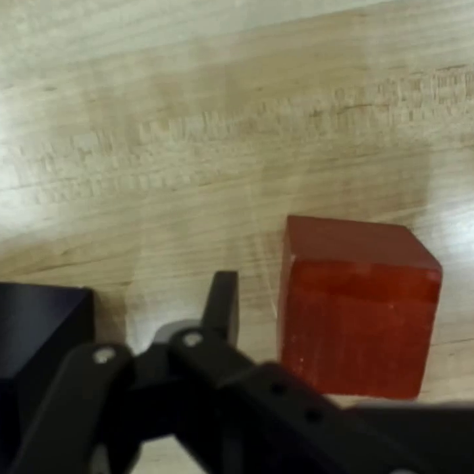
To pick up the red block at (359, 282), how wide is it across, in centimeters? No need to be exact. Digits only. 5
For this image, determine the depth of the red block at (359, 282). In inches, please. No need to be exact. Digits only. 6
